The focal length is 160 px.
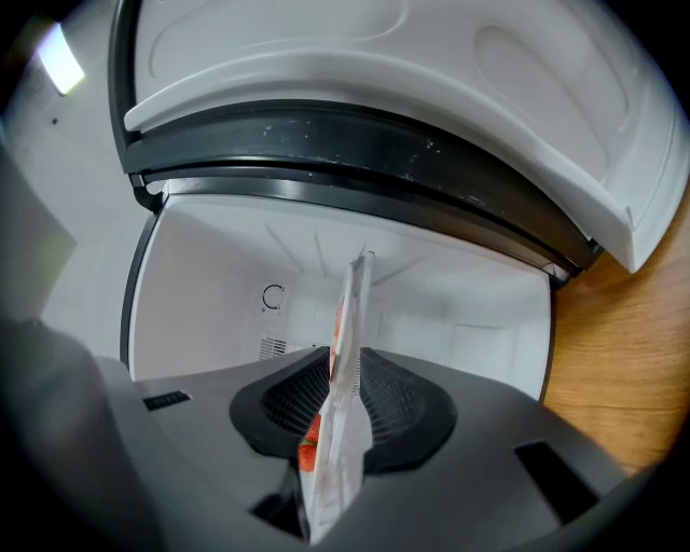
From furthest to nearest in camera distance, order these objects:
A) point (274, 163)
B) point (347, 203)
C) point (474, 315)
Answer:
1. point (474, 315)
2. point (347, 203)
3. point (274, 163)

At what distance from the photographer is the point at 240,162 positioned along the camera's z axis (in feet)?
0.214

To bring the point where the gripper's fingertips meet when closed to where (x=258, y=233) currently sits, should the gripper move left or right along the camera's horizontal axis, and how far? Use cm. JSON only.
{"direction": "left", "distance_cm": 7.3}

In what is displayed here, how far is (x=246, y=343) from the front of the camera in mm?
258

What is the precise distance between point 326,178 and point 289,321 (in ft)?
0.886

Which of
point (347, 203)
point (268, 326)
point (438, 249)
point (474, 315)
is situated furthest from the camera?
point (268, 326)

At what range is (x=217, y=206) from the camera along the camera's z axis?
10.2cm

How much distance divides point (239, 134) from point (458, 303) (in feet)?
1.166

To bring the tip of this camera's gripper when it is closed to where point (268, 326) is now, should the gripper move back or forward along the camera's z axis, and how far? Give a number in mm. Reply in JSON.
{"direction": "forward", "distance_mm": 174}

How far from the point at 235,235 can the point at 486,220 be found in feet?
0.684

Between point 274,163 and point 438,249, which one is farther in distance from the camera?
point 438,249

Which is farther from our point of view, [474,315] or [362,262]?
[474,315]

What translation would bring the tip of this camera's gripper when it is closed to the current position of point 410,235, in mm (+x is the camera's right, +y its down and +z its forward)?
(52, -78, 1)

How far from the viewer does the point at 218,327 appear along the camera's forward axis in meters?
0.193

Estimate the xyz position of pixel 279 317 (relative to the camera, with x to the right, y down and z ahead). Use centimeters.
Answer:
(-12.2, 8.4, 28.6)

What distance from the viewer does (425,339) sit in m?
0.296

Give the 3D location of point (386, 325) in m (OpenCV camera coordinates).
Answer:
(0.079, 0.102, 0.300)

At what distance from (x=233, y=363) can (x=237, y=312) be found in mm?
94

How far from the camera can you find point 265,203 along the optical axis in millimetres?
102

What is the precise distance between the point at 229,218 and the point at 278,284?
0.633ft

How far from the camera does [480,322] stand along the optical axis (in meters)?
0.207

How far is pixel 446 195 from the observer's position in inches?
2.67

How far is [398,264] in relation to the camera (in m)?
0.158

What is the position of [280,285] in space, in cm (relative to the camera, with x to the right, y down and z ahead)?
(-12.2, 2.4, 29.6)

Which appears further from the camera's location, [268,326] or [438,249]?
[268,326]

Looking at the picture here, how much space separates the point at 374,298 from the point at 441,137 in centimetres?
28.1

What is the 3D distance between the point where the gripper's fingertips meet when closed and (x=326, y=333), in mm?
189
